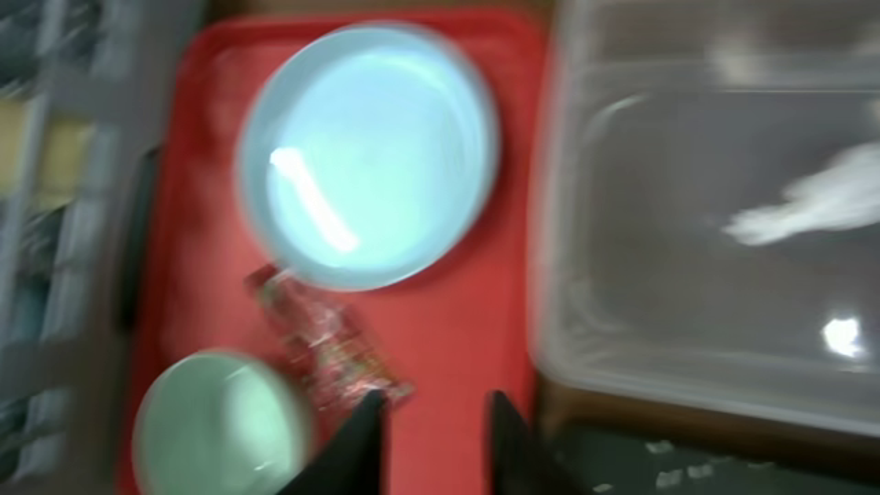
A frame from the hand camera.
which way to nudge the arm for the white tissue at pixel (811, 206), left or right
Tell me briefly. Right, I think.
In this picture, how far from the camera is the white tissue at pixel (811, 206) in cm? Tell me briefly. Depth: 25.6 cm.
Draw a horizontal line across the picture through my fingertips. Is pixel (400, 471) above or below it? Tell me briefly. In the picture, pixel (400, 471) is below the fingertips.
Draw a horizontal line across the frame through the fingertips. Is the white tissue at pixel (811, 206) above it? Yes.
